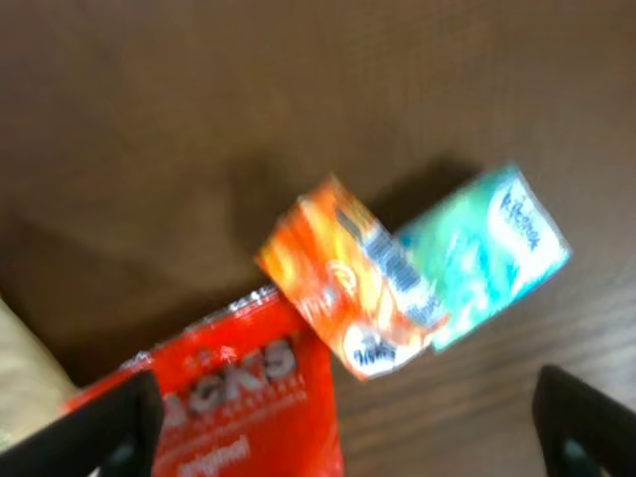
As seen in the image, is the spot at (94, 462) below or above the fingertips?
below

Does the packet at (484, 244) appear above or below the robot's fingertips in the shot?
above

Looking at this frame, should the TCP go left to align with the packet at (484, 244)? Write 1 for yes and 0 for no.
0

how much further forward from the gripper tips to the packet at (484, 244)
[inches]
4.0

